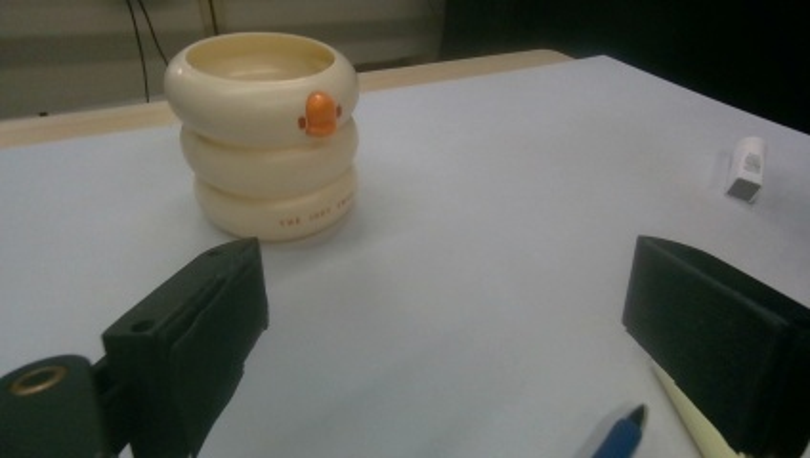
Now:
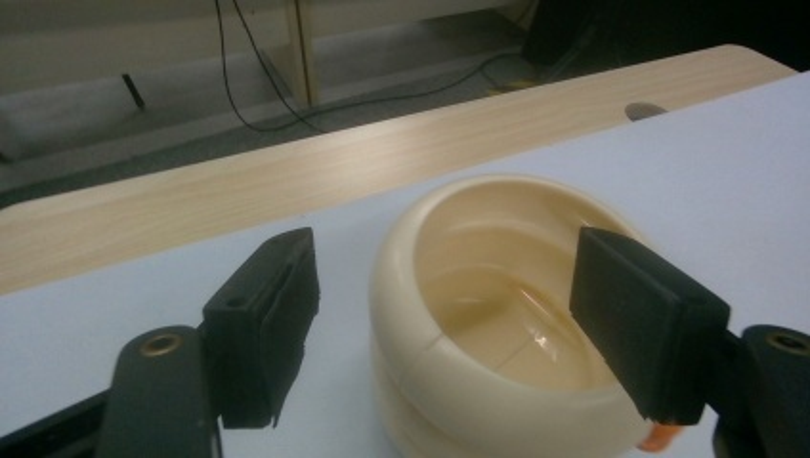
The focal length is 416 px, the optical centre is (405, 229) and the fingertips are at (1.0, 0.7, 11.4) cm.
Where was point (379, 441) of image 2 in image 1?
[200, 227]
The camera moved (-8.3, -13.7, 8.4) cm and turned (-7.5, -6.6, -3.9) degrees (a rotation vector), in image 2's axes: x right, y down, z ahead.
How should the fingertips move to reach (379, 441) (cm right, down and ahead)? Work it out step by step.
Same point in image 1: (200, 227)
Lens distortion: small
Corrected for the turn = (200, 227) rotated by (7.5, 6.6, 3.9) degrees = (257, 162)
Shift in y = 162 − 441 = -279 px
Pixels from centre = 162 − 229 = -67 px
Depth = (focal length × move down − pixels from centre × move ahead) / shift = (416 × (-13.7) − (-67) × 8.4) / (-279) = (-5699.2 − (-562.8)) / (-279) = -5136.4 / (-279) = 18.4 cm
Right of the camera = (x − centre x) × depth / focal length = (379 − 405) × 18.4 / 416 = -1.1 cm
Down from the camera = (y − centre y) × depth / focal length = (441 − 229) × 18.4 / 416 = 9.4 cm
From the fingertips = (right, down, depth) − fingertips = (-1.1, 9.4, 18.4) − (1.0, 0.7, 11.4) = (-2.1, 8.7, 7.0) cm
Between the fingers? no
